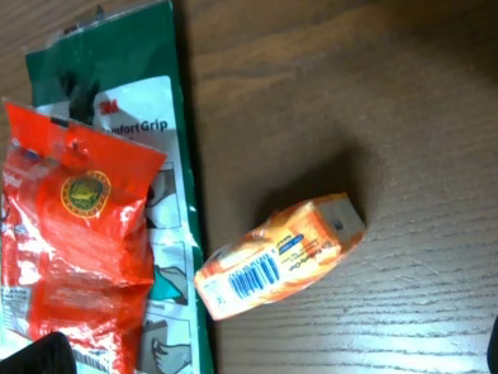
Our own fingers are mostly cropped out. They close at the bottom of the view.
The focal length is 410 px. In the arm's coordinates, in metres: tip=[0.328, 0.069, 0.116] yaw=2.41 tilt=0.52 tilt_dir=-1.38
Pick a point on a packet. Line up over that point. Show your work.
Packet: at (293, 249)
Spot straight below the gripper: (375, 250)
Gap right in the picture ≈ -0.024 m
Gap up in the picture ≈ 0.009 m
Picture right, in the arm's axes = (cos(yaw), sin(yaw)) = (cos(2.41), sin(2.41)) = (-0.744, 0.668)
Picture up, in the arm's axes = (-sin(yaw), cos(yaw)) = (-0.668, -0.744)
Move = gap right * picture right + gap up * picture up = -0.024 * (-0.744, 0.668) + 0.009 * (-0.668, -0.744) = (0.012, -0.023) m
New position = tip + move = (0.328, 0.069) + (0.012, -0.023) = (0.340, 0.046) m
Length of the move = sqrt(0.012^2 + (-0.023)^2) = 0.026 m
Lined up before the move (within 0.02 m)? 0.026 >= 0.02, so no
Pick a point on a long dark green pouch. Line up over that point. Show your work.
Long dark green pouch: at (104, 72)
Spot straight below the gripper: (375, 250)
Gap right in the picture ≈ -0.167 m
Gap up in the picture ≈ 0.099 m
Picture right, in the arm's axes = (cos(yaw), sin(yaw)) = (cos(2.41), sin(2.41)) = (-0.744, 0.668)
Picture up, in the arm's axes = (-sin(yaw), cos(yaw)) = (-0.668, -0.744)
Move = gap right * picture right + gap up * picture up = -0.167 * (-0.744, 0.668) + 0.099 * (-0.668, -0.744) = (0.058, -0.185) m
New position = tip + move = (0.328, 0.069) + (0.058, -0.185) = (0.386, -0.116) m
Length of the move = sqrt(0.058^2 + (-0.185)^2) = 0.194 m
Lined up before the move (within 0.02 m)? 0.194 >= 0.02, so no
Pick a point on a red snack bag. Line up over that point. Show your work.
Red snack bag: at (79, 173)
Spot straight below the gripper: (375, 250)
Gap right in the picture ≈ -0.152 m
Gap up in the picture ≈ 0.037 m
Picture right, in the arm's axes = (cos(yaw), sin(yaw)) = (cos(2.41), sin(2.41)) = (-0.744, 0.668)
Picture up, in the arm's axes = (-sin(yaw), cos(yaw)) = (-0.668, -0.744)
Move = gap right * picture right + gap up * picture up = -0.152 * (-0.744, 0.668) + 0.037 * (-0.668, -0.744) = (0.088, -0.129) m
New position = tip + move = (0.328, 0.069) + (0.088, -0.129) = (0.416, -0.060) m
Length of the move = sqrt(0.088^2 + (-0.129)^2) = 0.156 m
Lined up before the move (within 0.02 m)? 0.156 >= 0.02, so no
